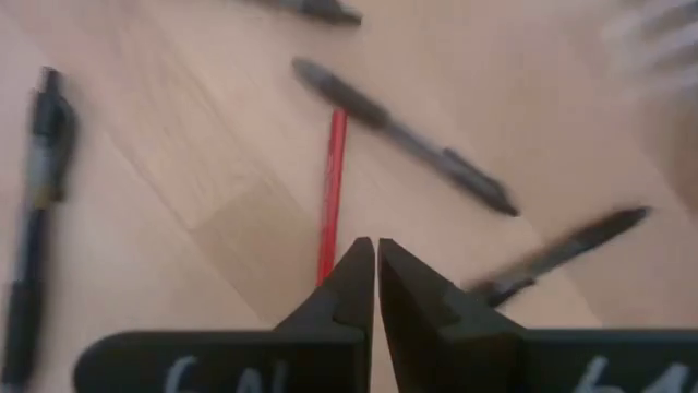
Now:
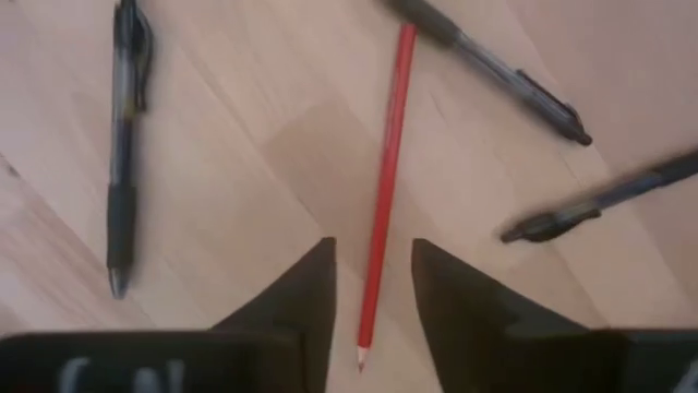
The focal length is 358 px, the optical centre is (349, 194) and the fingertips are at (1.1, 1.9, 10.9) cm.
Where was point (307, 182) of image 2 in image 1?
[240, 265]
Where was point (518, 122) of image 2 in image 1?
[450, 197]
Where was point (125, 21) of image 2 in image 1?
[45, 108]
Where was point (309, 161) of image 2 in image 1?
[243, 242]
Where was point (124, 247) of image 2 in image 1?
[24, 354]
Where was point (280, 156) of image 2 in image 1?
[212, 238]
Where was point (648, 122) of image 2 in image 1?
[566, 192]
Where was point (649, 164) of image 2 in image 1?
[571, 230]
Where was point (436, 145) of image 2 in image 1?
[373, 223]
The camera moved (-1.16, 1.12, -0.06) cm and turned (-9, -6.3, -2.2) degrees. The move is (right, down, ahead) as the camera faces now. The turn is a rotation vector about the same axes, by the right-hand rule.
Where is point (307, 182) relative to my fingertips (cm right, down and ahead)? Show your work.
In image 1: (240, 265)
Lens distortion: small
With the camera's turn undone = (240, 265) rotated by (9, 6.3, 2.2) degrees = (282, 203)
Disparity in x = 282 − 307 = -25 px
Pixels from centre = 282 − 349 = -67 px
Depth = (focal length × move right − pixels from centre × move ahead) / disparity = (358 × (-1.16) − (-67) × (-0.06)) / (-25) = (-415.28 − 4.02) / (-25) = -419.3 / (-25) = 16.8 cm
Right of the camera = (x − centre x) × depth / focal length = (307 − 349) × 16.8 / 358 = -2.0 cm
Down from the camera = (y − centre y) × depth / focal length = (182 − 194) × 16.8 / 358 = -0.6 cm
From the fingertips = (right, down, depth) − fingertips = (-2.0, -0.6, 16.8) − (1.1, 1.9, 10.9) = (-3.1, -2.5, 5.9) cm
Between the fingers? no
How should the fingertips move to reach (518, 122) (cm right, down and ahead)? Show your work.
In image 1: (450, 197)
Lens distortion: small
With the camera's turn undone = (450, 197) rotated by (9, 6.3, 2.2) degrees = (496, 144)
Disparity in x = 496 − 518 = -22 px
Pixels from centre = 496 − 349 = 147 px
Depth = (focal length × move right − pixels from centre × move ahead) / disparity = (358 × (-1.16) − 147 × (-0.06)) / (-22) = (-415.28 − (-8.82)) / (-22) = -406.46 / (-22) = 18.5 cm
Right of the camera = (x − centre x) × depth / focal length = (518 − 349) × 18.5 / 358 = 8.7 cm
Down from the camera = (y − centre y) × depth / focal length = (122 − 194) × 18.5 / 358 = -3.7 cm
From the fingertips = (right, down, depth) − fingertips = (8.7, -3.7, 18.5) − (1.1, 1.9, 10.9) = (7.6, -5.6, 7.6) cm
Between the fingers? no
